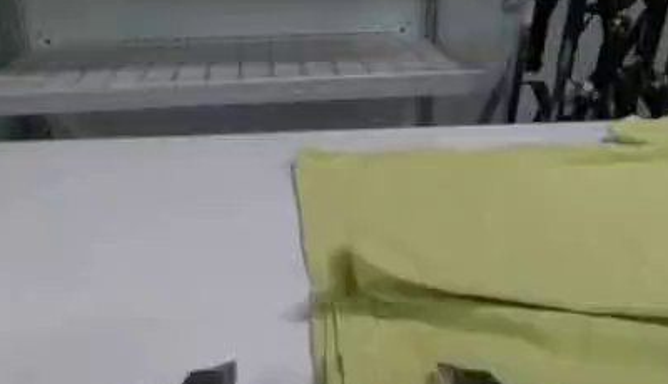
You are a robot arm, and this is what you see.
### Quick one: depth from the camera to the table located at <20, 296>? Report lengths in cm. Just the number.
28.3

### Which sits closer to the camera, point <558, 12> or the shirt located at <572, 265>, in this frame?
shirt located at <572, 265>

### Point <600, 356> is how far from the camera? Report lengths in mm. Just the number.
243

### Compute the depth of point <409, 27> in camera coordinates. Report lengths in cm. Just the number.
130.8

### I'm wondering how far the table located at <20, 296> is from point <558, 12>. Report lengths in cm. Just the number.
114.4

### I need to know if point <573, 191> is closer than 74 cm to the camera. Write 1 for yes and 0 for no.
1

